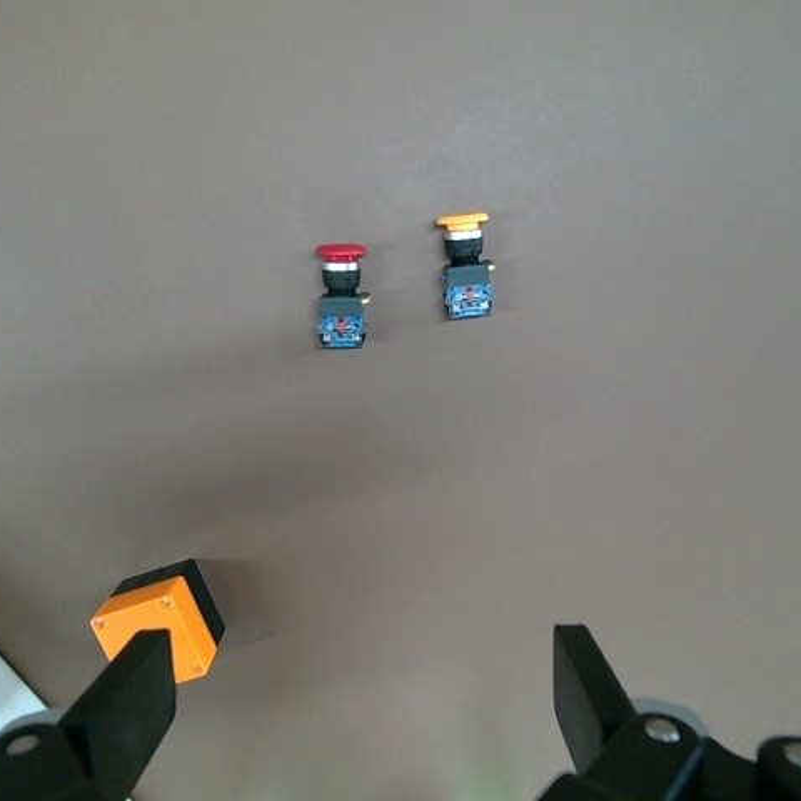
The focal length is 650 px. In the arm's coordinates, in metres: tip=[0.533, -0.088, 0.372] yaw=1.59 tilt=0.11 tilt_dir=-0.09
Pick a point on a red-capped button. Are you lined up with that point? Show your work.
Red-capped button: at (341, 251)
Where the gripper would land: (393, 371)
Error right in the image ~ -0.037 m
Error up in the image ~ 0.097 m
Image right, in the arm's axes = (cos(yaw), sin(yaw)) = (cos(1.59), sin(1.59)) = (-0.019, 1.000)
Image up, in the arm's axes = (-sin(yaw), cos(yaw)) = (-1.000, -0.019)
Move = error right * image right + error up * image up = -0.037 * (-0.019, 1.000) + 0.097 * (-1.000, -0.019) = (-0.096, -0.039) m
Target = tip + move = (0.533, -0.088) + (-0.096, -0.039) = (0.437, -0.127) m
Distance to move = sqrt((-0.096)**2 + (-0.039)**2) = 0.104 m
Lined up (within 0.02 m)? 0.104 >= 0.02, so no
